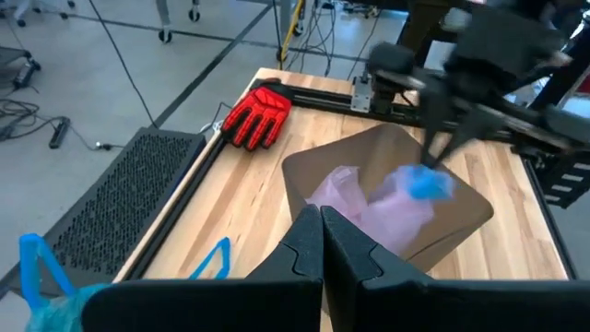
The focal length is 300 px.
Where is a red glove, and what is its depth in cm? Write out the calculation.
Position in the image: (254, 120)
Edges: (239, 102), (280, 128)
Apparent size = √((280 − 239)² + (128 − 102)²) = 49 px
Physical size ≈ 12.2 cm
Depth = focal length × physical size / apparent size = 300 × 12.2 / 49 = 74.7 cm
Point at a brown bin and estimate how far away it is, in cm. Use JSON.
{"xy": [382, 148], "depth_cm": 40.9}
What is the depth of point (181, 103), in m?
2.251
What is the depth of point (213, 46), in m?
2.966
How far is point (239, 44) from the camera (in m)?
3.019
